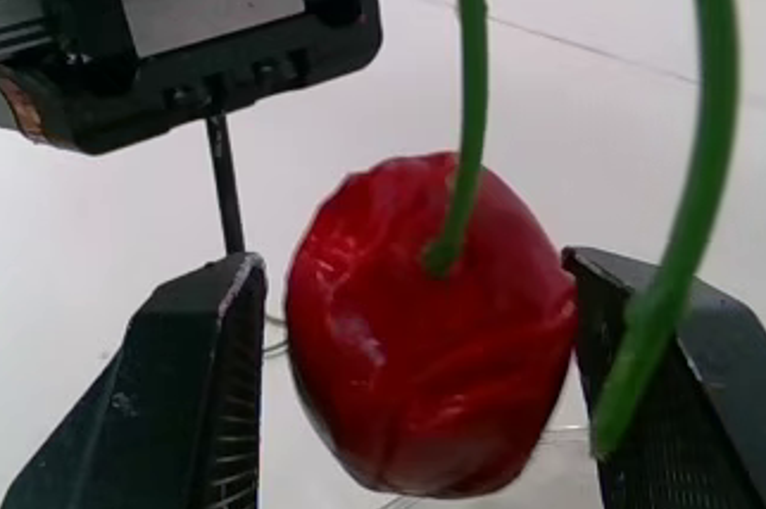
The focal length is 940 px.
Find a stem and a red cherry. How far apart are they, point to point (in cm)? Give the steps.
Stem: pixel (443, 250), depth ~ 7.5 cm
Red cherry: pixel (429, 376), depth ~ 7.3 cm
Offset in the image plane ~ 1.0 cm
Depth offset = 7.5 - 7.3 = 0.2 cm
Distance = sqrt(offset in the image plane**2 + depth offset**2) = sqrt(1.0**2 + 0.2**2) = 1.0 cm
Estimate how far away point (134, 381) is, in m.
0.070
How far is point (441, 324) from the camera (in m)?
0.074
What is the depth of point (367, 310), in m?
0.075
